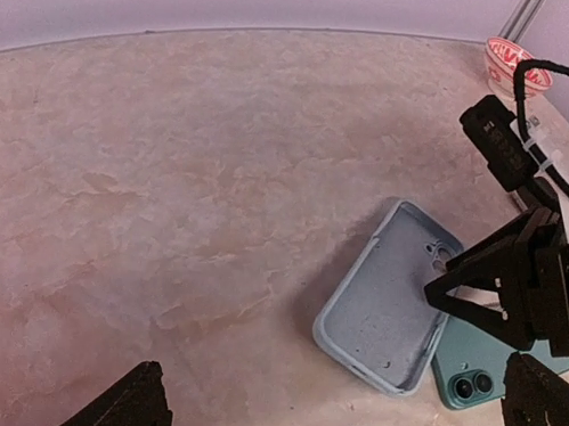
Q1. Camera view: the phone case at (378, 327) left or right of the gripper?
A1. right

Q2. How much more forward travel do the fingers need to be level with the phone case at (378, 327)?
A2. 129mm

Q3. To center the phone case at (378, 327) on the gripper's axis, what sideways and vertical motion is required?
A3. 32mm to the right, 112mm down

